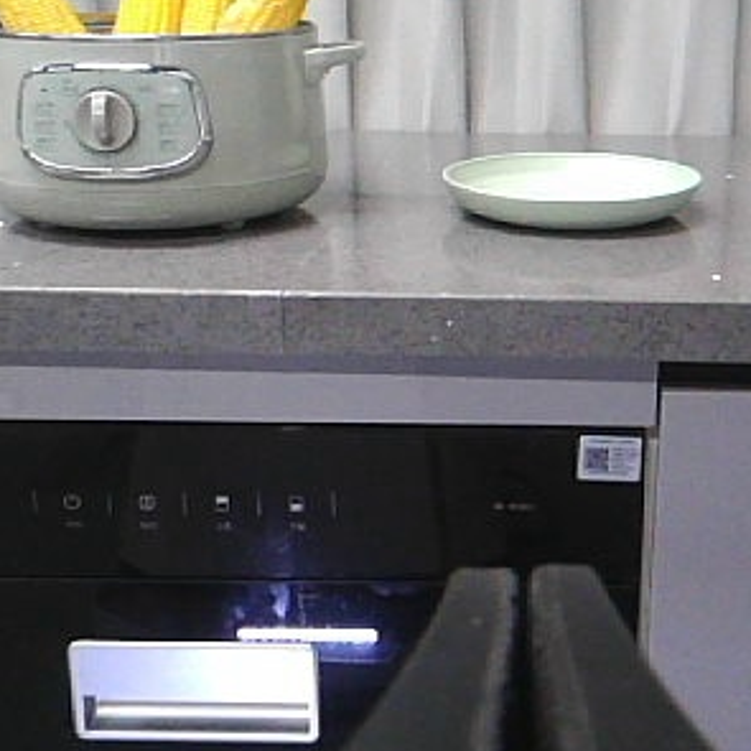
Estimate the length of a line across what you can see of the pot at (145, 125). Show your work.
True size ~ 12.3 cm
Opposite edges: (144, 228), (146, 37)
Size in the image = sqrt((146 - 144)**2 + (228 - 37)**2) = 191 px
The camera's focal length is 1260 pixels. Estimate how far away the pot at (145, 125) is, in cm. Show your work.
Depth = focal length * true size / size in the image = 1260 * 12.3 / 191 = 81.1 cm
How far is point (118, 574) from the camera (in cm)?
82.0
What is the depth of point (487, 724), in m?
0.088
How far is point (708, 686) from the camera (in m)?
0.837
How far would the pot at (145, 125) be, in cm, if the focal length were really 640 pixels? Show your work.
Depth = focal length * true size / size in the image = 640 * 12.3 / 191 = 41.2 cm
